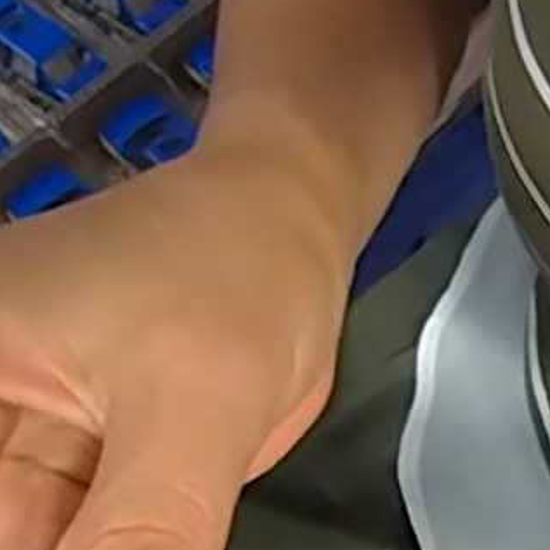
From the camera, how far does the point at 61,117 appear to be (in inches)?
30.10

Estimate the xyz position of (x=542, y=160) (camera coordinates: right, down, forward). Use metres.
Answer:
(0.060, -0.025, 0.261)

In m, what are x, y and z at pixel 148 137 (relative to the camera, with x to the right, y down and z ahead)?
(-0.082, -0.089, 0.773)

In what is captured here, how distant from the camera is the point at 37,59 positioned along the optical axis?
0.814 meters

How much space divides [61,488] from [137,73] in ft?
2.047

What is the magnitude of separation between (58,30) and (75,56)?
0.023 metres

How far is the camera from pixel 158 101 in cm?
78.7

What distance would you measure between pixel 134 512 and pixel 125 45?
2.253ft

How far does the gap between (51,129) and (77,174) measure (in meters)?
0.035

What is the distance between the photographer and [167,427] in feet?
0.482

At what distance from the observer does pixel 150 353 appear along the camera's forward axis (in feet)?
0.507

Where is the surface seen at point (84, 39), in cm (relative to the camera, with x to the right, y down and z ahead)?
(-13.1, -16.2, 82.6)

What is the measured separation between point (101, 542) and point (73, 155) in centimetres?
65.4

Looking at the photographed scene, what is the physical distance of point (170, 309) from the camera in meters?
0.158

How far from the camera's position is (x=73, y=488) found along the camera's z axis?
18.8 centimetres

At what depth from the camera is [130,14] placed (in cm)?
81.6

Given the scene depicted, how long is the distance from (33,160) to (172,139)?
0.293ft

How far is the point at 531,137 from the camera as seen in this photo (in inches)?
10.35
